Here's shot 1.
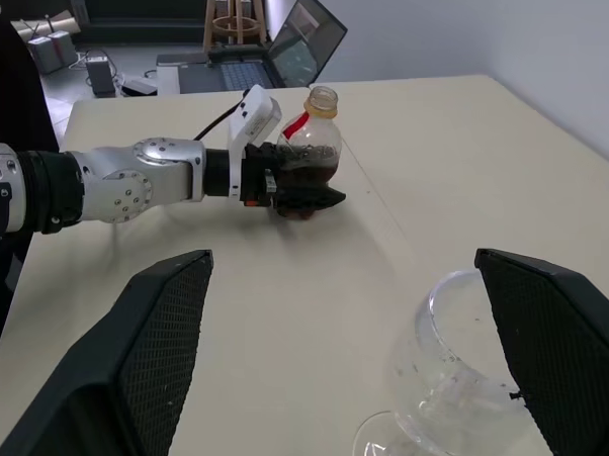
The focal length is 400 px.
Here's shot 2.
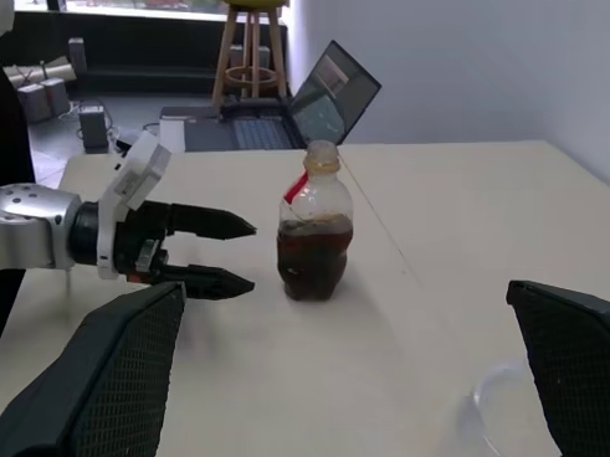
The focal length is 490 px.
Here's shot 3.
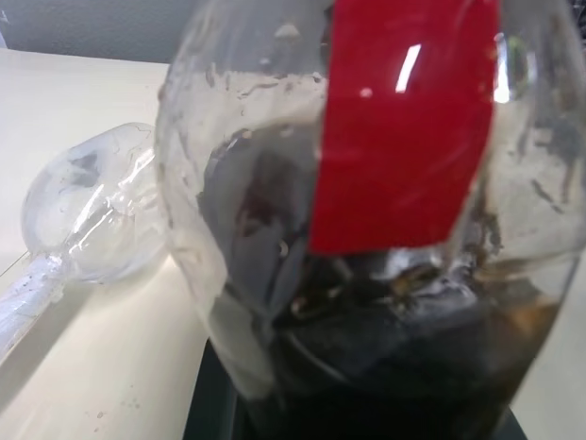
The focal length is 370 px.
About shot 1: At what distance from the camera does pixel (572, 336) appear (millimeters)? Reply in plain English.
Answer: Its depth is about 68 mm.
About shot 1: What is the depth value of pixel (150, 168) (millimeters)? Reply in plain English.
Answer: I'd say 354 mm.
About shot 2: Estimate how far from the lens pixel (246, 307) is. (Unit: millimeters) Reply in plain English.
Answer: Maybe 445 mm.
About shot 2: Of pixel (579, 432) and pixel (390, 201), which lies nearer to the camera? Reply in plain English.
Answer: That would be pixel (579, 432).
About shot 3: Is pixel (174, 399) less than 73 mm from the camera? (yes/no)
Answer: No
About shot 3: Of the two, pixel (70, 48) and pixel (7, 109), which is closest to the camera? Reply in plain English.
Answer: Pixel (7, 109) is nearer.
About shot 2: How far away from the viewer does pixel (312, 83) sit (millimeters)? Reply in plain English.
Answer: The depth is 1073 mm.
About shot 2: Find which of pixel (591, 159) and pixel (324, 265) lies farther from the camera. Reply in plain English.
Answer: The more distant is pixel (591, 159).
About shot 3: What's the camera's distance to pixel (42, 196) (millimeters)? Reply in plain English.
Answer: Depth: 173 mm.
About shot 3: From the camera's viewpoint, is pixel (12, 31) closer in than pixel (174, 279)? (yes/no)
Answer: No
